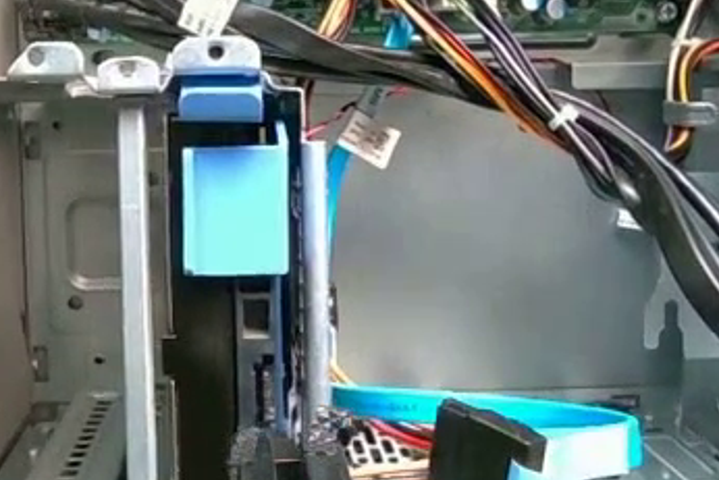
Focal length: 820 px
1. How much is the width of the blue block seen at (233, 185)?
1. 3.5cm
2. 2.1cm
2.
